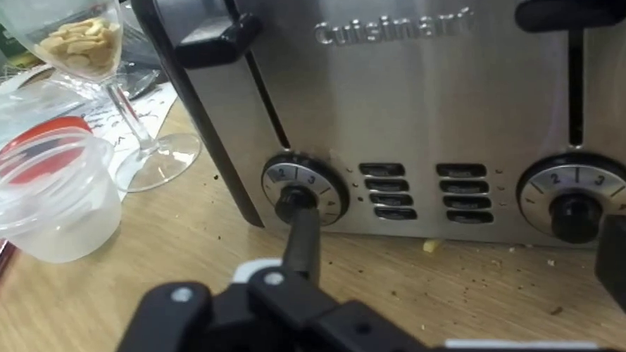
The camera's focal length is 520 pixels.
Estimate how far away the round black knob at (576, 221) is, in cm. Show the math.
Actual span ≈ 2.1 cm
Edge pixels: (576, 193), (576, 243)
Span in pixels = 243 - 193 = 50 px
Distance from the camera = focal length * actual span / span in pixels = 520 * 2.1 / 50 = 21.8 cm
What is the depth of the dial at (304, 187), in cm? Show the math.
Actual span ≈ 4.9 cm
Edge pixels: (262, 181), (348, 195)
Span in pixels = sqrt((348 - 262)^2 + (195 - 181)^2) = 87 px
Distance from the camera = focal length * actual span / span in pixels = 520 * 4.9 / 87 = 29.3 cm
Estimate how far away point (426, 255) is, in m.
0.29
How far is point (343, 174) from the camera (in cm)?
27.0
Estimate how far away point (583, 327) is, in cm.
23.4
